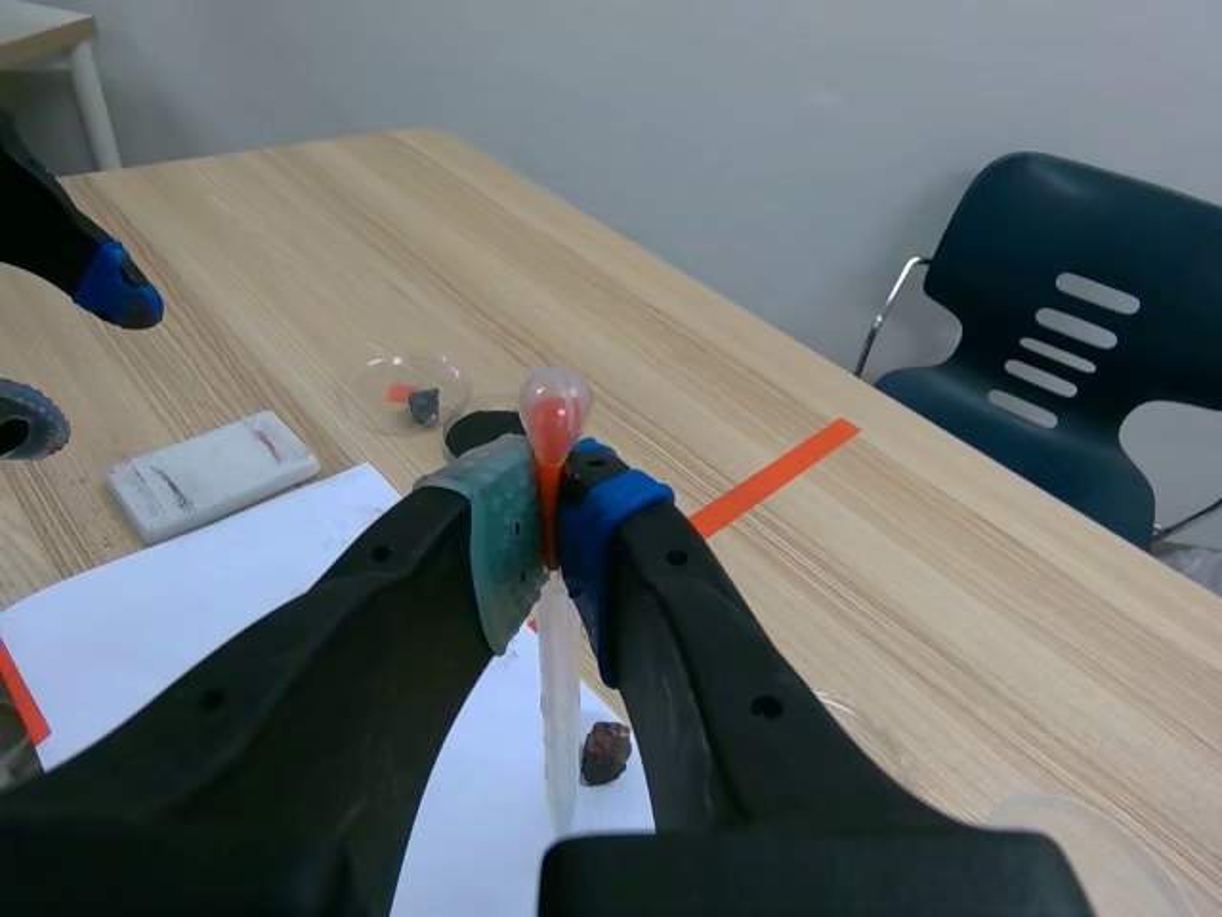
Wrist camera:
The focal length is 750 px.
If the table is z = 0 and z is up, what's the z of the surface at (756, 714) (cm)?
28.8
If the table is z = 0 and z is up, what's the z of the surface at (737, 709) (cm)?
29.0
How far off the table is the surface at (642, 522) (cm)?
27.8
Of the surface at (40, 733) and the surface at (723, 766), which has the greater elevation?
surface at (723, 766)
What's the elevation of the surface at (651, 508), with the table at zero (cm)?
27.6
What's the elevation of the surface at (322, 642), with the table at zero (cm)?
28.4
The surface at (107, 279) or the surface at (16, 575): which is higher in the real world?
surface at (107, 279)
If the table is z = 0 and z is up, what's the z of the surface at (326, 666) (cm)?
28.3
